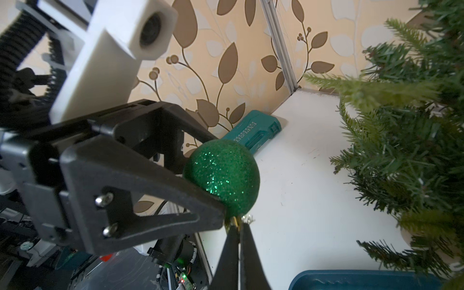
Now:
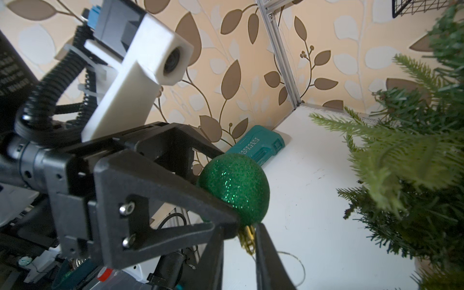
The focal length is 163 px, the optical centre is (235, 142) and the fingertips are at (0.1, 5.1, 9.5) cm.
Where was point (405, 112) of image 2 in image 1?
[393, 68]
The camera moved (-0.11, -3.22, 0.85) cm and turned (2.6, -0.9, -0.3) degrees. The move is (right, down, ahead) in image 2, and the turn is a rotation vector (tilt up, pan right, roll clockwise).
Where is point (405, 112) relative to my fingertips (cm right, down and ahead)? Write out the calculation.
Match in image 1: (393, 68)
Lens distortion: small
Without the rotation = (393, 68) rotated by (-2.6, 0.9, 0.3) degrees = (395, 77)
Parallax in y = 77 - 112 = -35 px
Pixels from centre = 77 - 142 = -65 px
Depth = (focal length * move down - pixels from centre * move ahead) / parallax = (163 * (-3.22) - (-65) * 0.85) / (-35) = (-524.86 - (-55.25)) / (-35) = -469.61 / (-35) = 13.4 cm
Right of the camera ~ 14.1 cm
Down from the camera ~ -2.3 cm
From the fingertips = (right, down, depth) - fingertips = (14.1, -2.3, 13.4) - (0.1, 5.1, 9.5) = (14.0, -7.4, 3.9) cm
Would closing now pinch that exact spot? no
